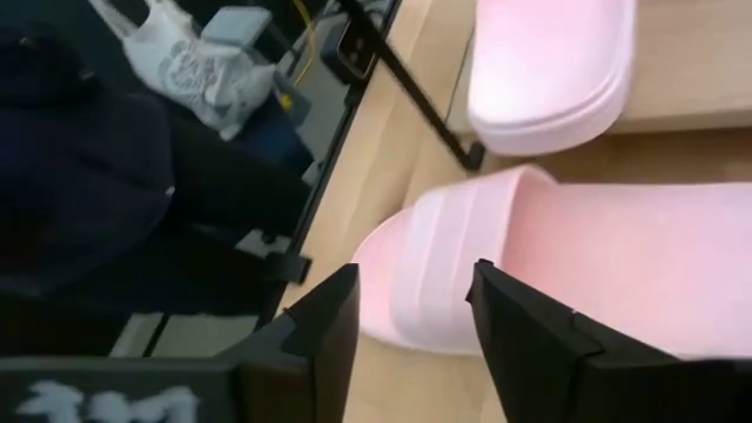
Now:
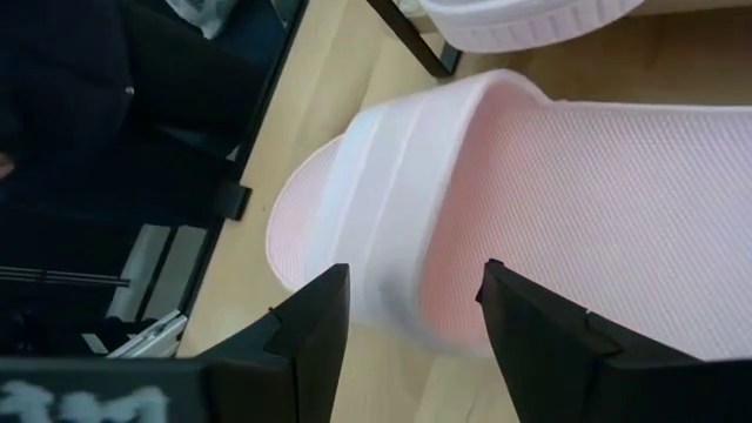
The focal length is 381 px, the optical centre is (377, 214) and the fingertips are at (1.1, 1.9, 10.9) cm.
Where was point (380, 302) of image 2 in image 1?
[465, 332]
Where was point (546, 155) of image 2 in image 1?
[560, 222]
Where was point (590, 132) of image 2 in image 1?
[588, 204]
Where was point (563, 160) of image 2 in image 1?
[571, 225]
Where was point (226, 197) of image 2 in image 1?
[289, 266]
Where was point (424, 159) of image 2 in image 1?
[486, 221]
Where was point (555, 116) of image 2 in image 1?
[562, 195]
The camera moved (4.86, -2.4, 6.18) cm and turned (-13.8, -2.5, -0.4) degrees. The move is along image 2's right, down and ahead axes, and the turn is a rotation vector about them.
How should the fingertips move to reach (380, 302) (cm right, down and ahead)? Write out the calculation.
In image 1: (465, 332)
Lens distortion: small
Without the rotation = (465, 332) rotated by (13.8, 2.5, 0.4) degrees = (478, 238)
Shift in x = 478 - 380 = 98 px
Pixels from centre = 478 - 377 = 101 px
Depth = (focal length × move right - pixels from centre × move ahead) / shift = (381 × 4.86 - 101 × 6.18) / 98 = (1851.66 - 624.18) / 98 = 1227.48 / 98 = 12.5 cm
Right of the camera = (x - centre x) × depth / focal length = (380 - 377) × 12.5 / 381 = 0.1 cm
Down from the camera = (y - centre y) × depth / focal length = (302 - 214) × 12.5 / 381 = 2.9 cm
From the fingertips = (right, down, depth) - fingertips = (0.1, 2.9, 12.5) - (1.1, 1.9, 10.9) = (-1.0, 1.0, 1.6) cm
Would closing now pinch that exact spot? maybe
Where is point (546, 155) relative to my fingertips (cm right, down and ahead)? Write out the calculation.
In image 1: (560, 222)
Lens distortion: small
Without the rotation = (560, 222) rotated by (13.8, 2.5, 0.4) degrees = (586, 129)
Shift in x = 586 - 546 = 40 px
Pixels from centre = 586 - 377 = 209 px
Depth = (focal length × move right - pixels from centre × move ahead) / shift = (381 × 4.86 - 209 × 6.18) / 40 = (1851.66 - 1291.62) / 40 = 560.04 / 40 = 14.0 cm
Right of the camera = (x - centre x) × depth / focal length = (546 - 377) × 14.0 / 381 = 6.2 cm
Down from the camera = (y - centre y) × depth / focal length = (155 - 214) × 14.0 / 381 = -2.2 cm
From the fingertips = (right, down, depth) - fingertips = (6.2, -2.2, 14.0) - (1.1, 1.9, 10.9) = (5.1, -4.1, 3.1) cm
Would closing now pinch that exact spot? no
